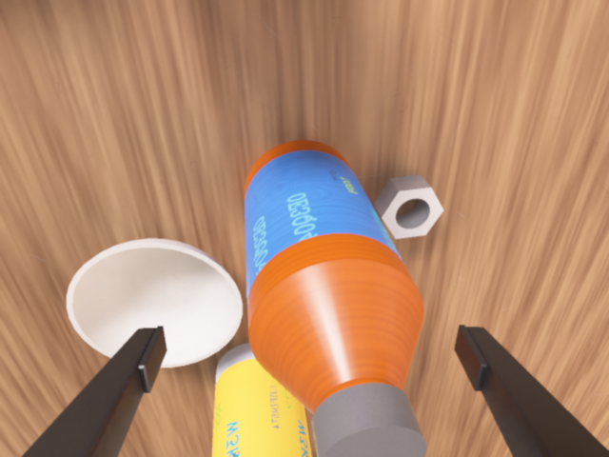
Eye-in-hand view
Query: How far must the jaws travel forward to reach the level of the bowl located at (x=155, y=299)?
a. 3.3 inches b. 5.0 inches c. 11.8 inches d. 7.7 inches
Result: b
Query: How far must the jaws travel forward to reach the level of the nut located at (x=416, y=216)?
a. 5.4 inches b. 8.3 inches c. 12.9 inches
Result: a
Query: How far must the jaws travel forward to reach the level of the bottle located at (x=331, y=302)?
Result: 0.5 inches
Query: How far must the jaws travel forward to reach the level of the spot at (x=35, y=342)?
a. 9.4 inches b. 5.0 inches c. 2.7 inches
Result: b
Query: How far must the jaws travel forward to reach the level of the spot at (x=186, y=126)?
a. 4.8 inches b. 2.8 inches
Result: a
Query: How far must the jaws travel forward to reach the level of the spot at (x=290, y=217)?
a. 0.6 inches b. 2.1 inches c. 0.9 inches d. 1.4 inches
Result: b
